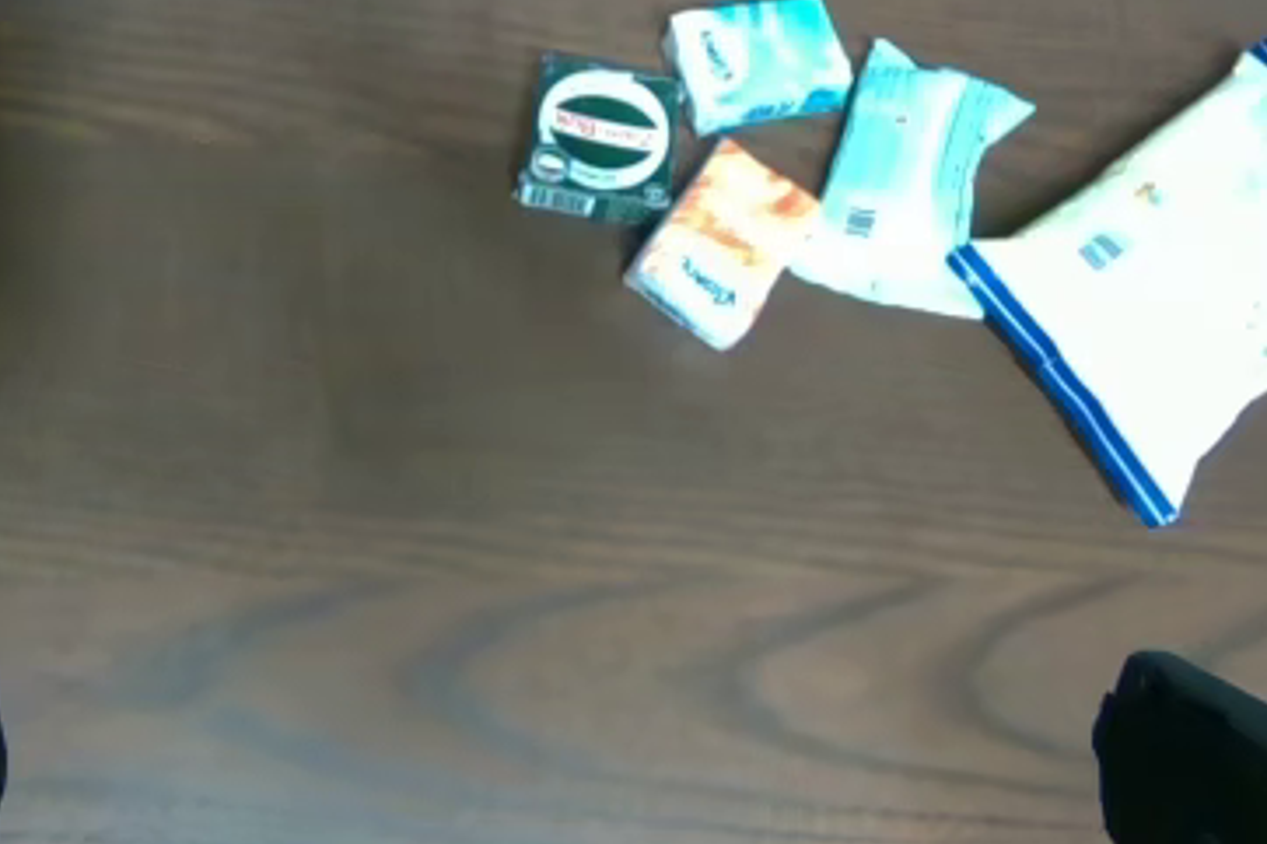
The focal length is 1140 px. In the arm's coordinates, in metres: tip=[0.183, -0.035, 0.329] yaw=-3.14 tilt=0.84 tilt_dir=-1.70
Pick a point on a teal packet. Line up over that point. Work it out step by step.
Teal packet: at (607, 124)
Where the gripper would land: (396, 749)
Offset right in the picture ≈ 0.074 m
Offset up in the picture ≈ 0.248 m
Picture right, in the arm's axes = (cos(yaw), sin(yaw)) = (cos(-3.14), sin(-3.14)) = (-1.000, -0.002)
Picture up, in the arm's axes = (-sin(yaw), cos(yaw)) = (0.002, -1.000)
Move = offset right × picture right + offset up × picture up = 0.074 × (-1.000, -0.002) + 0.248 × (0.002, -1.000) = (-0.074, -0.248) m
Target = tip + move = (0.183, -0.035) + (-0.074, -0.248) = (0.109, -0.283) m
Distance to move = √((-0.074)² + (-0.248)²) = 0.259 m
Lined up to begin with (within 0.02 m)? 0.259 ≥ 0.02, so no
